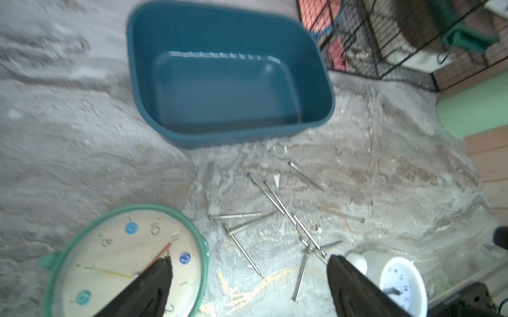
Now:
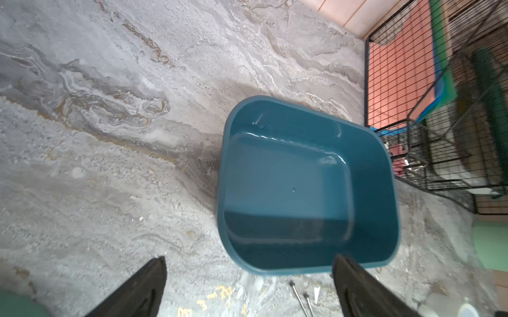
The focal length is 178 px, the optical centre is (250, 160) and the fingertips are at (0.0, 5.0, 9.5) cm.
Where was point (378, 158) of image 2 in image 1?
[305, 43]
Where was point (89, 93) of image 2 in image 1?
[5, 46]
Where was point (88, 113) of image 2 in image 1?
[10, 63]
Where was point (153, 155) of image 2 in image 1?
[84, 89]
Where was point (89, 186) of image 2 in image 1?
[28, 123]
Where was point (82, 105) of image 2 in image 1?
[2, 57]
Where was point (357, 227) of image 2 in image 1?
[306, 118]
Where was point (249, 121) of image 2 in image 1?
[159, 37]
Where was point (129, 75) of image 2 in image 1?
[40, 24]
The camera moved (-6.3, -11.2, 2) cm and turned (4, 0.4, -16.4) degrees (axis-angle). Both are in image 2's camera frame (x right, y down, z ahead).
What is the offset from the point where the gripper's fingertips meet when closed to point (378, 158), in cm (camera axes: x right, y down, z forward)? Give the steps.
In image 1: (305, 43)
Lens distortion: small, but non-square pixels can throw off triangulation
Depth ≈ 25.3 cm
Right of the camera = (x - centre x) · depth / focal length = (378 - 250) · 25.3 / 178 = 18.2 cm
Down from the camera = (y - centre y) · depth / focal length = (158 - 160) · 25.3 / 178 = -0.3 cm
From the fingertips = (right, down, depth) - fingertips = (18.2, -0.3, 25.3) - (0.0, 5.0, 9.5) = (18.2, -5.3, 15.8) cm
Between the fingers? no
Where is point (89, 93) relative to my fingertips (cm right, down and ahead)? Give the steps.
In image 1: (5, 46)
Lens distortion: small
Without the rotation = (5, 46) rotated by (-4, -0.4, 16.4) degrees = (53, 1)
Shift in y = 1 - 93 = -92 px
Pixels from centre = 1 - 160 = -159 px
Depth = (focal length · move down - pixels from centre · move ahead) / shift = (178 · (-11.2) - (-159) · 2) / (-92) = (-1993.6 - (-318)) / (-92) = -1675.6 / (-92) = 18.2 cm
Right of the camera ≈ -16.5 cm
Down from the camera ≈ -6.5 cm
From the fingertips = (right, down, depth) - fingertips = (-16.5, -6.5, 18.2) - (0.0, 5.0, 9.5) = (-16.5, -11.5, 8.7) cm
Between the fingers? no
